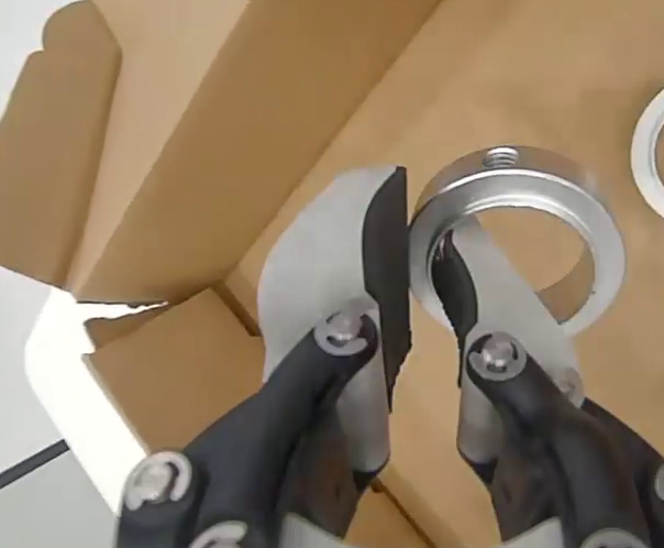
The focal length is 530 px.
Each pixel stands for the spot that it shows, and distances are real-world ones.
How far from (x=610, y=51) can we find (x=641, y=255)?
0.068 meters

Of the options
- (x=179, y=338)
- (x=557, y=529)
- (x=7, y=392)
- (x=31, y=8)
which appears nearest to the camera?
(x=557, y=529)

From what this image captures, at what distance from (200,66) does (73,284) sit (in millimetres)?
125

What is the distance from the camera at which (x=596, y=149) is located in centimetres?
16.1

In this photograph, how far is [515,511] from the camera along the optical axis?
0.079 m

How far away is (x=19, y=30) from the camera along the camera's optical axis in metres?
1.491

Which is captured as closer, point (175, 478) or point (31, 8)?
point (175, 478)

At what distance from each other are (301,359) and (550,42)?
140mm

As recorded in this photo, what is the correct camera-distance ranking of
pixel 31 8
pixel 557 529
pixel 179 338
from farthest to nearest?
pixel 31 8, pixel 179 338, pixel 557 529

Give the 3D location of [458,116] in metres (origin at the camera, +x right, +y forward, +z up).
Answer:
(0.046, 0.187, 0.058)

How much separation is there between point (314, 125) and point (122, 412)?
0.145 m

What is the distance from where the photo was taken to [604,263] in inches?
4.34

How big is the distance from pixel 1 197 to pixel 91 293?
0.220 feet

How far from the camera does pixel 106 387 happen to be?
245 millimetres

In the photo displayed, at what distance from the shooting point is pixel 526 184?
108 millimetres

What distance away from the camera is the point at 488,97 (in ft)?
0.584

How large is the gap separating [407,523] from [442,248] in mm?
177

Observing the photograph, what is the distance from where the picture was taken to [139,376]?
0.250 meters

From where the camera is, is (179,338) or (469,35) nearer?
(469,35)

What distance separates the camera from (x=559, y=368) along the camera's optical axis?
8.7cm

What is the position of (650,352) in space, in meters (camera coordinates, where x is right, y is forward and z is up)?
(0.109, 0.169, -0.028)

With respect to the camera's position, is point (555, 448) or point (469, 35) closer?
point (555, 448)

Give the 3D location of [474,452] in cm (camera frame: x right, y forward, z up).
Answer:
(2.4, 9.1, -3.1)
